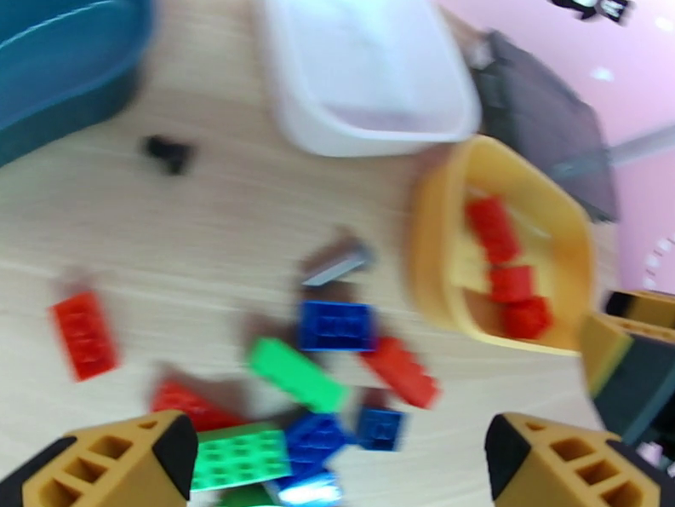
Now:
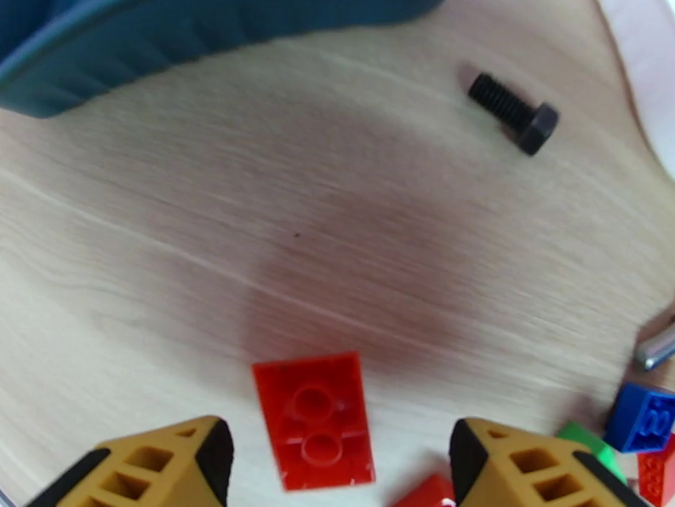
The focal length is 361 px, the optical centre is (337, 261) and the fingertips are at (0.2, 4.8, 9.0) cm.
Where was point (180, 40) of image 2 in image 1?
[6, 152]
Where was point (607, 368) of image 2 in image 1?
[274, 294]
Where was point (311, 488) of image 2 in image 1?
[88, 377]
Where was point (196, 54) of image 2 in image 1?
[14, 156]
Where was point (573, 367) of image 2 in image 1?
[241, 295]
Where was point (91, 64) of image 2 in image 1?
out of view
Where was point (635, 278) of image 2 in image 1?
[287, 230]
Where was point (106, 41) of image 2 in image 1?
out of view
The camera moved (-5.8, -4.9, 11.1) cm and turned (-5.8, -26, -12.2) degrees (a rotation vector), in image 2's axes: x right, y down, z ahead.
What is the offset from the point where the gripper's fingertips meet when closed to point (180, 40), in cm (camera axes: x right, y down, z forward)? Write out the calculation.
Same point in image 1: (6, 152)
Lens distortion: too large to triangulate
Depth by eye ~ 9.5 cm
Right of the camera ~ -5.4 cm
Down from the camera ~ -7.6 cm
From the fingertips = (right, down, depth) - fingertips = (-5.4, -7.6, 9.5) - (0.2, 4.8, 9.0) = (-5.6, -12.4, 0.5) cm
Between the fingers? no
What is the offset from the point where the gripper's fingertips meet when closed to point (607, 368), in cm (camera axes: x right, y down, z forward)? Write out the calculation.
Same point in image 1: (274, 294)
Lens distortion: too large to triangulate
Depth by eye ~ 12.3 cm
Right of the camera ~ 12.6 cm
Down from the camera ~ 5.0 cm
From the fingertips = (right, down, depth) - fingertips = (12.6, 5.0, 12.3) - (0.2, 4.8, 9.0) = (12.4, 0.2, 3.3) cm
Between the fingers? no
